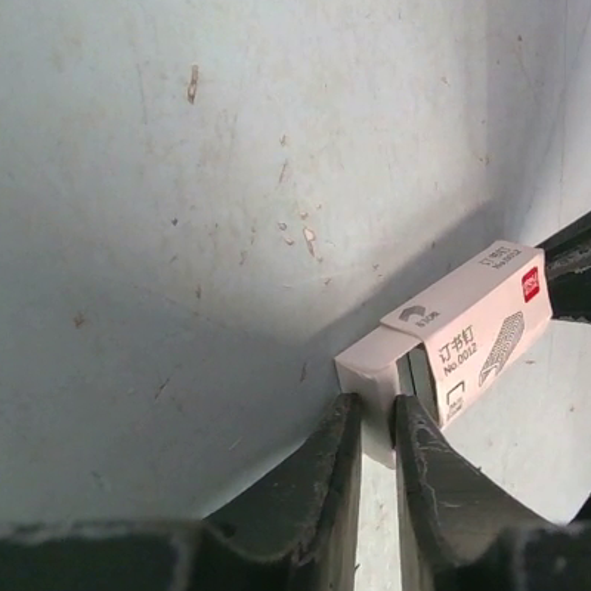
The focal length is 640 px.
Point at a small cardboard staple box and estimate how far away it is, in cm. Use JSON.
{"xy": [442, 344], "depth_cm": 15.0}
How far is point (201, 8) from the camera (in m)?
0.10
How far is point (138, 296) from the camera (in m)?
0.10
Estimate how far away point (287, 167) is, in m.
0.12
